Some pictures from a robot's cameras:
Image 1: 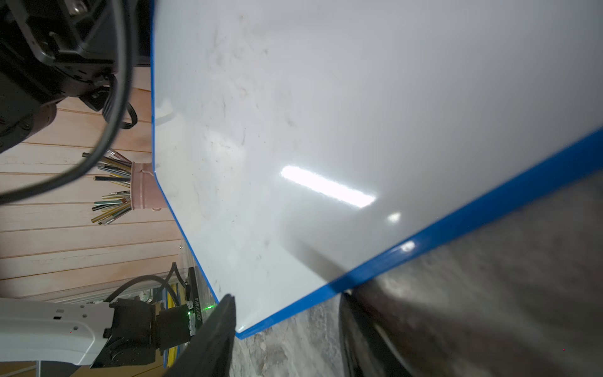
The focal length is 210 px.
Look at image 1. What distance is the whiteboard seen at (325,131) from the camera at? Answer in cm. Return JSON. {"answer_cm": 7.9}
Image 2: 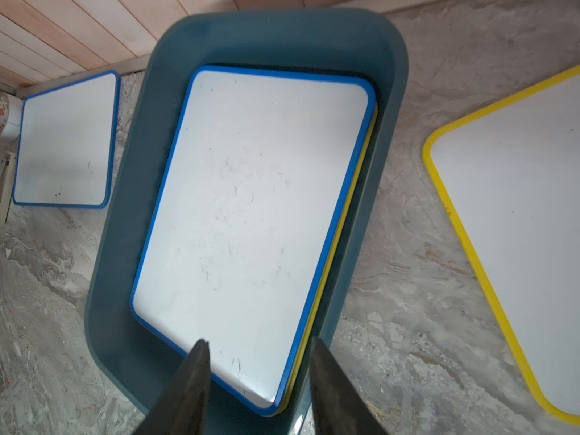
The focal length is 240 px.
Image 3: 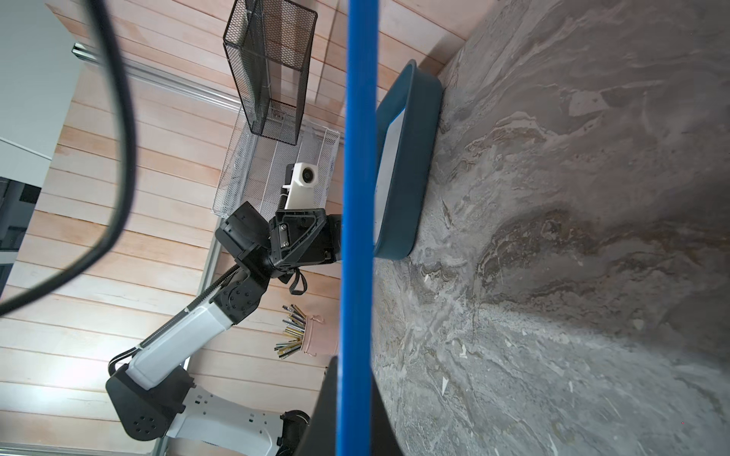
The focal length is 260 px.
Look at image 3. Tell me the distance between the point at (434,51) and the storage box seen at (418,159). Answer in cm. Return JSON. {"answer_cm": 23.8}
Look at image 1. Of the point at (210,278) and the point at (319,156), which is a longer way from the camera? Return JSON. {"answer": "point at (210,278)"}
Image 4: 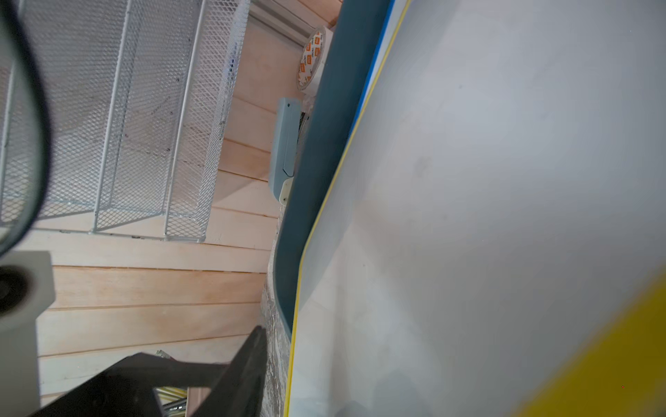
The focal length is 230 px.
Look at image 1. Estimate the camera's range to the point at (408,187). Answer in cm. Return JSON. {"answer_cm": 6.2}
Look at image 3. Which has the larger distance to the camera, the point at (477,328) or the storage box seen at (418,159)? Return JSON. {"answer": "storage box seen at (418,159)"}
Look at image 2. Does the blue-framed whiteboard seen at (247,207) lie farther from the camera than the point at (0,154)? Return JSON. {"answer": false}
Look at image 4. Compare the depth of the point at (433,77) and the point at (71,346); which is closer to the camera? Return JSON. {"answer": "point at (433,77)"}
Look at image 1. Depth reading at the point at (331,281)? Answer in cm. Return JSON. {"answer_cm": 9.9}
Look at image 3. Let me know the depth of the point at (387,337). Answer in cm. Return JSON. {"answer_cm": 47.5}
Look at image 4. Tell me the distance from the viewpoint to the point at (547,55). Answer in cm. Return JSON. {"answer_cm": 5.9}
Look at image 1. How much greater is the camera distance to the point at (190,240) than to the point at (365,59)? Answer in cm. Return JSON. {"answer_cm": 21.9}
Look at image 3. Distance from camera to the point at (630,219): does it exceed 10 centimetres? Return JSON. {"answer": true}
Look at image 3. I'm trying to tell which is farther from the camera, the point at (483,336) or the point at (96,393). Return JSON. {"answer": "point at (96,393)"}
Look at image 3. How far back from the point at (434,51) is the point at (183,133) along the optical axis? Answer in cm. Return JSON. {"answer_cm": 29.7}
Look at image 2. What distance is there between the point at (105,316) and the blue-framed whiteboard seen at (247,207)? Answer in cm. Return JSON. {"answer_cm": 20.5}
